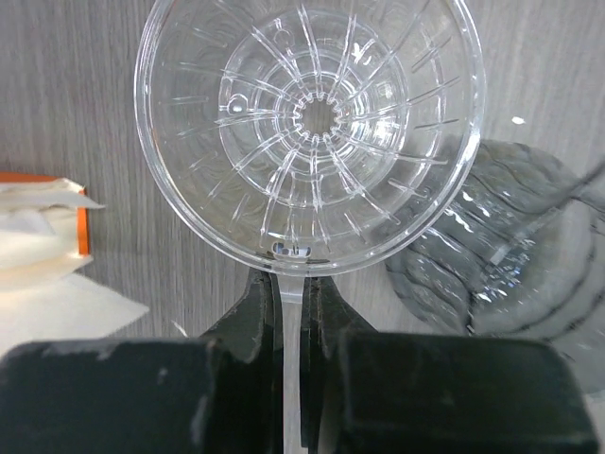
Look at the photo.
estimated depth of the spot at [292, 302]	23 centimetres.
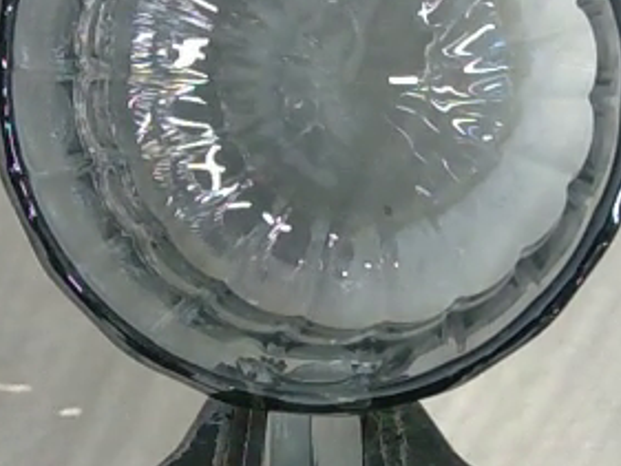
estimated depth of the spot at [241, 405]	11 centimetres.
